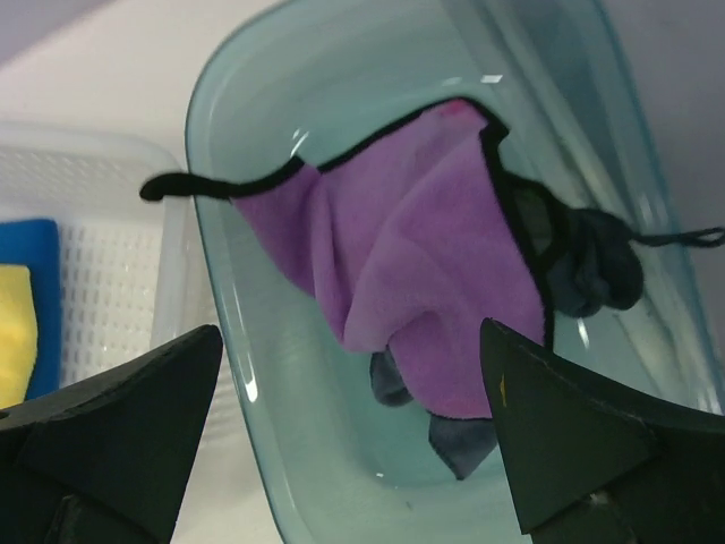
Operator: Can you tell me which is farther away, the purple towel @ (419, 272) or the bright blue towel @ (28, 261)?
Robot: bright blue towel
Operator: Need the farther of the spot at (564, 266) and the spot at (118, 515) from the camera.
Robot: spot at (564, 266)
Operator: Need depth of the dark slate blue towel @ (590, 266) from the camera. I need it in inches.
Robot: 10.6
